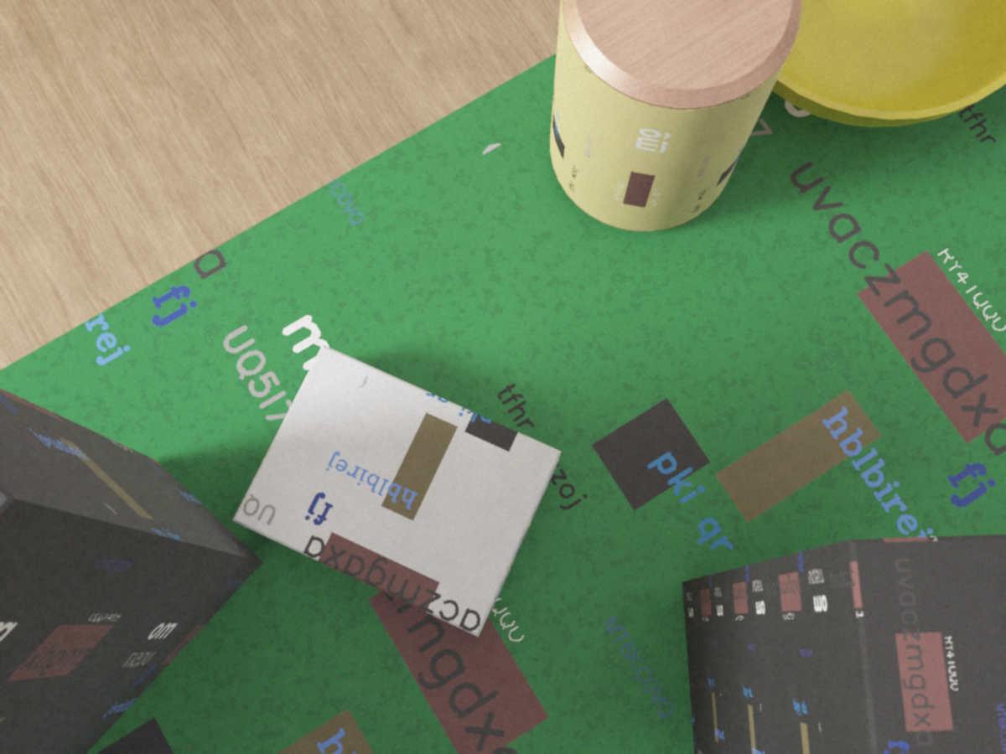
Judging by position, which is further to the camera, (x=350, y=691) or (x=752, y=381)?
(x=752, y=381)

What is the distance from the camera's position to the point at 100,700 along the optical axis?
0.340 metres

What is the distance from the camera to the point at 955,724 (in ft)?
0.612

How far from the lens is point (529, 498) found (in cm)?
36.8

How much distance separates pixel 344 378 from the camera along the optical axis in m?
0.378

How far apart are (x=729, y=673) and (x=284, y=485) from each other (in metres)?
0.164

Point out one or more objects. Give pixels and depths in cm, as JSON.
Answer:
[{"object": "can", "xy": [661, 100], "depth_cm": 31.5}]

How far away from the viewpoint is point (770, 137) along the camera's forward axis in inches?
16.86

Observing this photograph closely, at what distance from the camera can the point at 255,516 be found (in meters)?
0.367

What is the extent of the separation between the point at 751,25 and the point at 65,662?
0.269 meters

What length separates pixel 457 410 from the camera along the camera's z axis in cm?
37.5

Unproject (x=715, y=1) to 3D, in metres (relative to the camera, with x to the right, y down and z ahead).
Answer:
(0.065, -0.114, 0.319)

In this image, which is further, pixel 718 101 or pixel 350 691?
pixel 350 691

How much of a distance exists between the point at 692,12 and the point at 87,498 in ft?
0.723

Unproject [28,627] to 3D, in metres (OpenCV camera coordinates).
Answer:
(-0.111, 0.058, 0.245)

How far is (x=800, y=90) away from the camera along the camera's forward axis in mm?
383

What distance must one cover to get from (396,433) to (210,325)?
9.5 cm

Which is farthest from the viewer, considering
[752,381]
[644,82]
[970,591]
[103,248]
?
[103,248]
